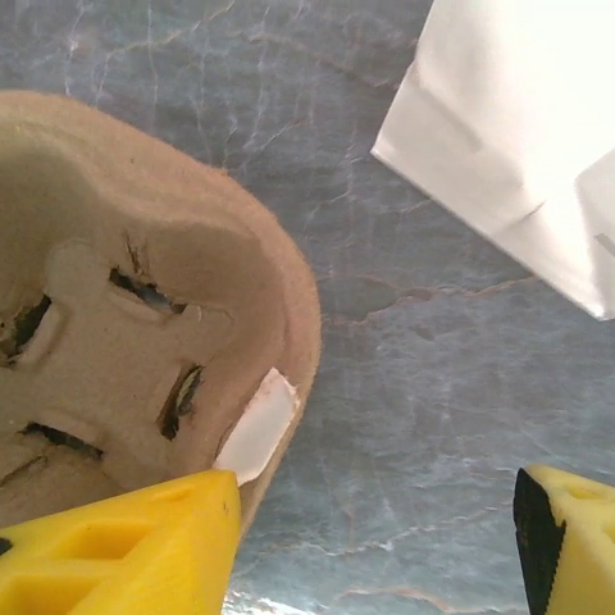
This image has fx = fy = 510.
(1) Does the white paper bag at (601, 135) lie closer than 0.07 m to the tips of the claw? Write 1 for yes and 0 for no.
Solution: 0
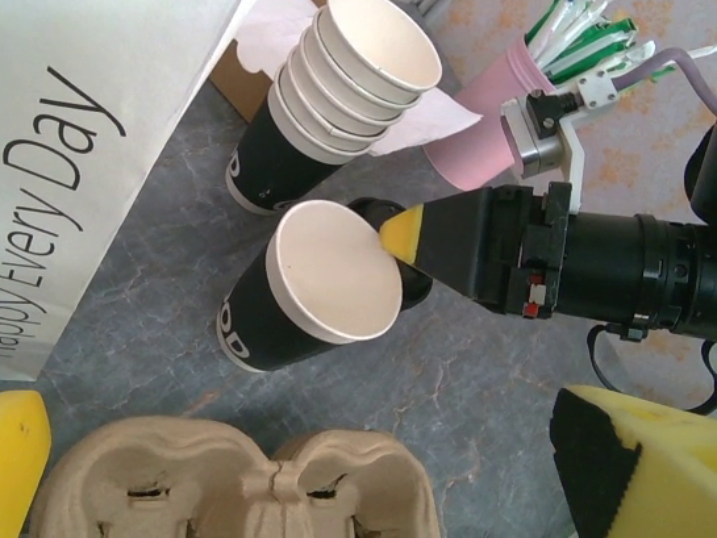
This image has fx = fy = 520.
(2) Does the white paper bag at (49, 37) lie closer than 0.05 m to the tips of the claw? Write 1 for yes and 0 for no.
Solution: 0
